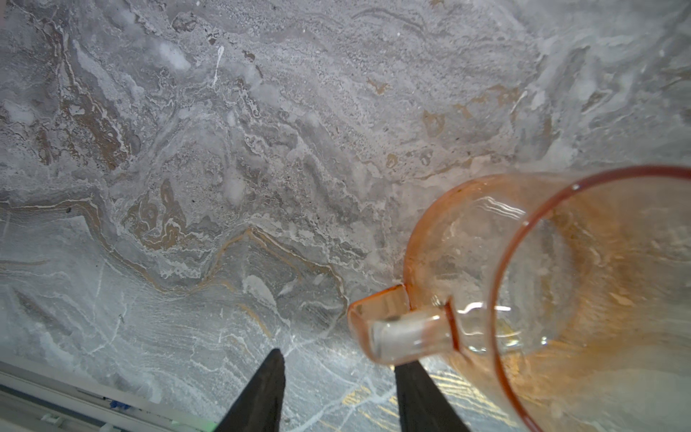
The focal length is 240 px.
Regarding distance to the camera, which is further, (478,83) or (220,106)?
(220,106)

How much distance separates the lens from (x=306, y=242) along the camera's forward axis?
0.162 meters

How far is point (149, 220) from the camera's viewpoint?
184 millimetres

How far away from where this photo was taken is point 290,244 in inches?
6.46

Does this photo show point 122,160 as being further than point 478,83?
Yes

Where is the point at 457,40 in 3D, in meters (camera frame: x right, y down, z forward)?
(0.075, -0.107, 0.153)

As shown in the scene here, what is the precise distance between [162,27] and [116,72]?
0.051m

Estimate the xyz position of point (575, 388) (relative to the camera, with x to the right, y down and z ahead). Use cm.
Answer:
(13.0, 8.5, 13.3)

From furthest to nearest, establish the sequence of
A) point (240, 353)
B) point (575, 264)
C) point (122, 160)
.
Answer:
point (122, 160)
point (240, 353)
point (575, 264)

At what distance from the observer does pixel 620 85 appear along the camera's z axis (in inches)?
5.41

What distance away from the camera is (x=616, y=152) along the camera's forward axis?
13.6 centimetres

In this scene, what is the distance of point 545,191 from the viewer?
0.140 meters

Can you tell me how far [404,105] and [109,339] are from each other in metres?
0.267

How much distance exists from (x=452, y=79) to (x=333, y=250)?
0.415 ft

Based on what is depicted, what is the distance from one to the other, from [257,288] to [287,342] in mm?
39

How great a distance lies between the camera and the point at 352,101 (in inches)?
6.41

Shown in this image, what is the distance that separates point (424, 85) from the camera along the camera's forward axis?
15.5 cm
